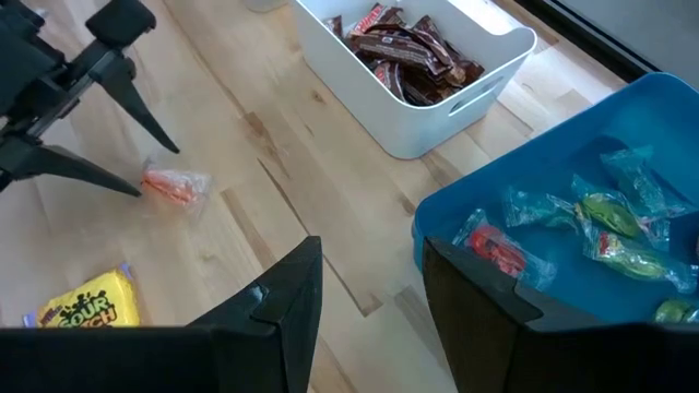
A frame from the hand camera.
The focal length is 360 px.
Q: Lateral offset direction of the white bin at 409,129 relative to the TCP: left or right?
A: right
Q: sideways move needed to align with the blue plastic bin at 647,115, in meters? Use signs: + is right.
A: +0.248
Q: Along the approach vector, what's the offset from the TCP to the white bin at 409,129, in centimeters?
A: 17.8
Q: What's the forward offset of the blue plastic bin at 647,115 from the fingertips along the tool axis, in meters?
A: 0.214
